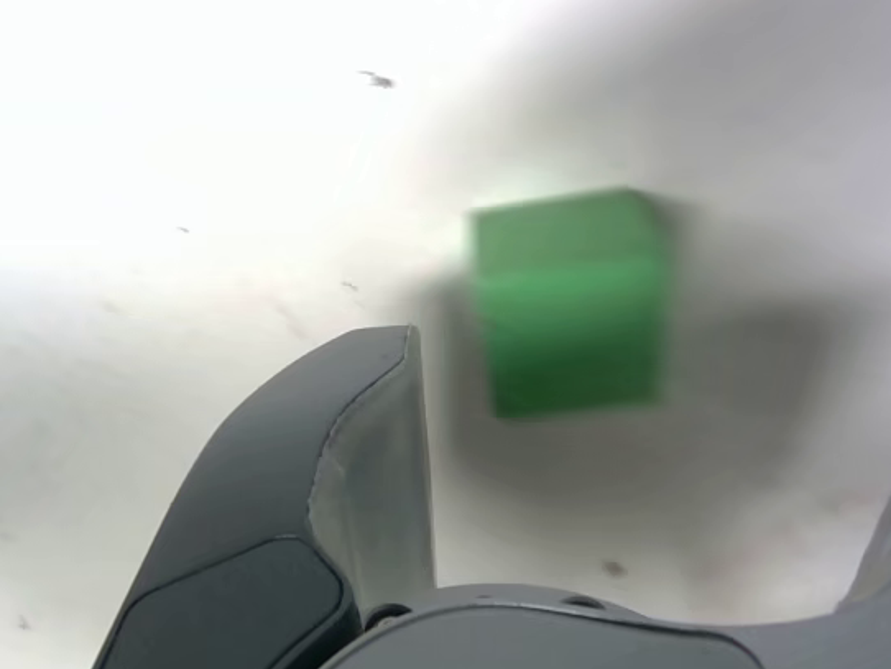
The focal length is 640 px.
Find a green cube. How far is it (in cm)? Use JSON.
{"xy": [572, 268], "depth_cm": 13.9}
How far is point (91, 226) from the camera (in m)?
0.174
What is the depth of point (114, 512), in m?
0.245
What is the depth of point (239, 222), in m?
0.172
